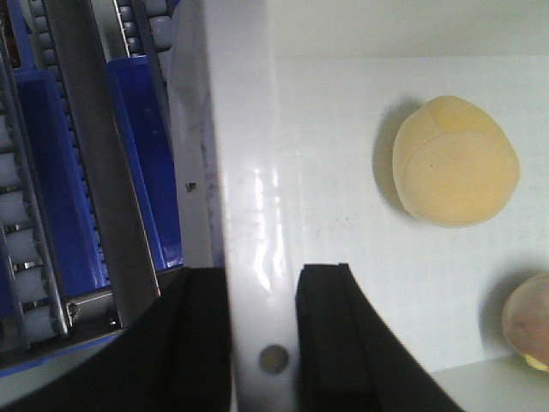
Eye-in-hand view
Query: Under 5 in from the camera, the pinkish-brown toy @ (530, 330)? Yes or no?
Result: no
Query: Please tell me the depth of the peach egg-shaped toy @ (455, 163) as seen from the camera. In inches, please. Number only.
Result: 11.6
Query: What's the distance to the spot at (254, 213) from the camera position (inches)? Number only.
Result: 3.4
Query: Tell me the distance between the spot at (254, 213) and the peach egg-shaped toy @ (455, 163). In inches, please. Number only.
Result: 9.8
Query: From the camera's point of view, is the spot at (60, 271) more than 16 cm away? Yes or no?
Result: yes
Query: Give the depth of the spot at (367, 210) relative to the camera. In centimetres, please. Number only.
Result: 33.0
